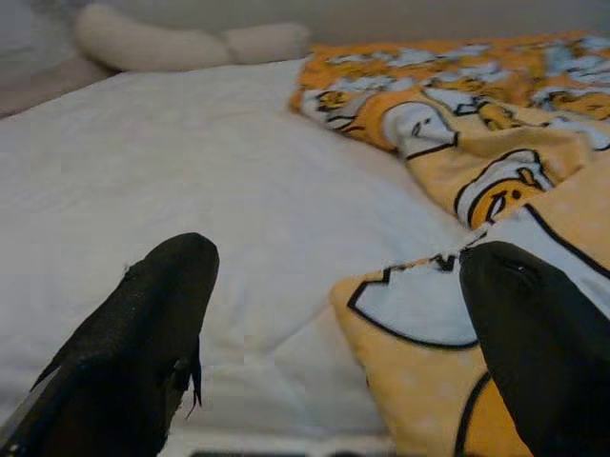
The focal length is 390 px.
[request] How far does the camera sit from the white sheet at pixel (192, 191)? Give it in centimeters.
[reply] 53.6 centimeters.
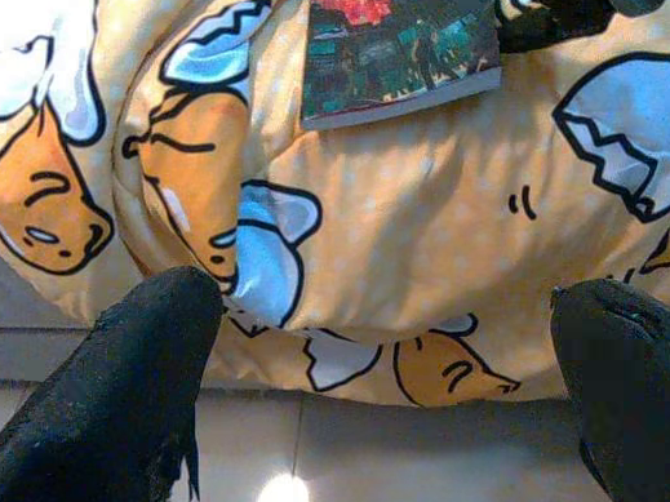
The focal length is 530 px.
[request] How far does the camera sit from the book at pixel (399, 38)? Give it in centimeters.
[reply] 39.2 centimeters.
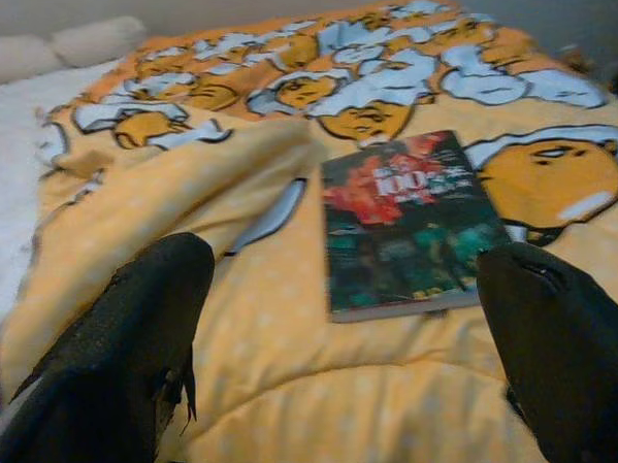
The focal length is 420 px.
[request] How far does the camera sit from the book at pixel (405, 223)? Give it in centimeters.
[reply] 35.3 centimeters.
